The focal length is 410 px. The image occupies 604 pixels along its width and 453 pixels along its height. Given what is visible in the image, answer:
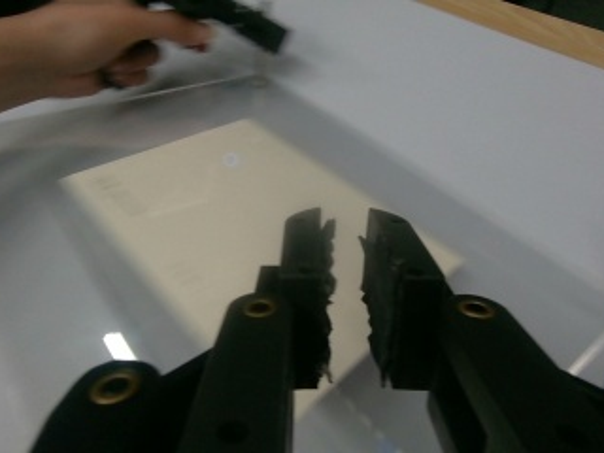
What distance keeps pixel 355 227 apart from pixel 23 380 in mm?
214

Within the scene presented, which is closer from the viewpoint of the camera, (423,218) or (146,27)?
(423,218)

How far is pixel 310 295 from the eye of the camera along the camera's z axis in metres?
0.07

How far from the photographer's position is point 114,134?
35.3 centimetres

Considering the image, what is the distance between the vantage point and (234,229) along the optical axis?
10.84 inches

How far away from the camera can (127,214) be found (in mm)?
297

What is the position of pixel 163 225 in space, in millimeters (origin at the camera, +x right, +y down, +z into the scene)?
(-97, -1, 286)

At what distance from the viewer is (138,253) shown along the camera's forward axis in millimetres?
274

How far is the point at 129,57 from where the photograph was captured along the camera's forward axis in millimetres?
306

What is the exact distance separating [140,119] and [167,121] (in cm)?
2.7

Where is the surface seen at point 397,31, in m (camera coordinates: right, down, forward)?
(0.092, -0.189, 0.395)

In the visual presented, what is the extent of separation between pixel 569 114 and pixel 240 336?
333mm

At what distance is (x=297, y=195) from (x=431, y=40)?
21.5 cm

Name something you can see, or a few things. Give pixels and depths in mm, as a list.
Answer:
- card (187, 218): 287 mm

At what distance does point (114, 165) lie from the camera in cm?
33.0

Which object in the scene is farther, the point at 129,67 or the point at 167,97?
the point at 167,97

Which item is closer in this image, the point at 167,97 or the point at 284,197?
the point at 284,197

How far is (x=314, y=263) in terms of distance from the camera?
0.257 ft
